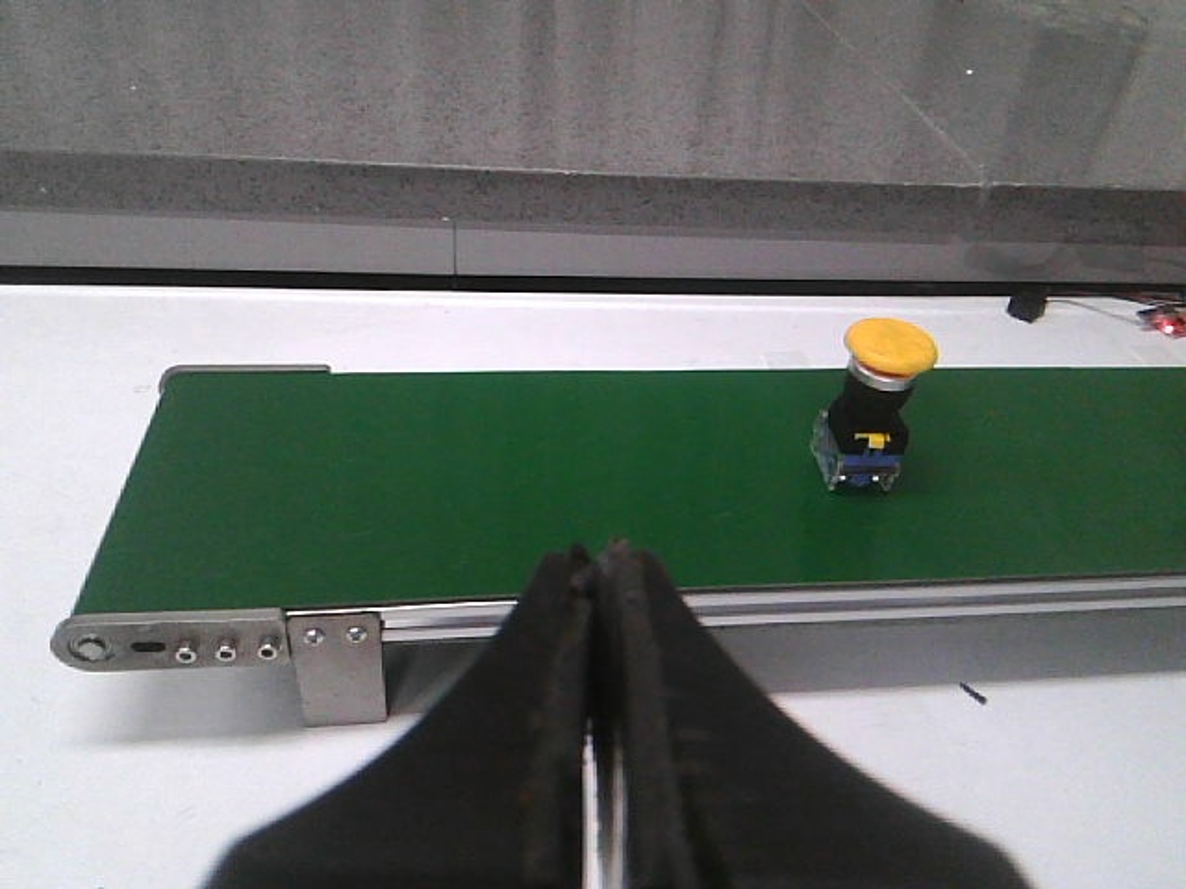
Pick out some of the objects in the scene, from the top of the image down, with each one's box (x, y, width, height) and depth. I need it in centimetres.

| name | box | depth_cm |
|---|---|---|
| black cable connector | [1006, 287, 43, 37] | 68.5 |
| black cylinder with orange top | [826, 319, 112, 137] | 37.9 |
| green board | [76, 369, 1110, 244] | 38.9 |

